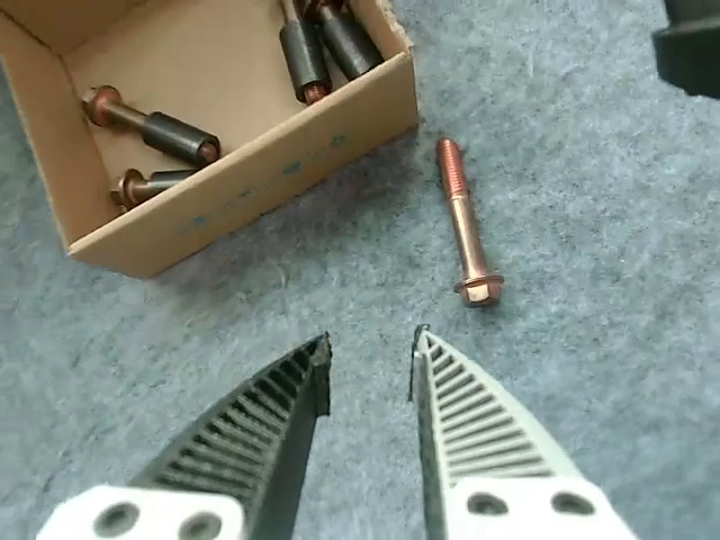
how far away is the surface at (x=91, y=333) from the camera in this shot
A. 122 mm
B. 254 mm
B
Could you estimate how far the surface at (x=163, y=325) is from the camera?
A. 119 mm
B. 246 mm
B
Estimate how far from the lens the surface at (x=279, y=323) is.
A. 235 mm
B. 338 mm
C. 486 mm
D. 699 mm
A
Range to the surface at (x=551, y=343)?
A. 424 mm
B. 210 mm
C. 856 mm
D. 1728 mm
B
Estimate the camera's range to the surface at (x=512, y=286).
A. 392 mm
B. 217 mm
B
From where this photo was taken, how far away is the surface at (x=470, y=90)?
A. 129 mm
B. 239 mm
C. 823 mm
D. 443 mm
B
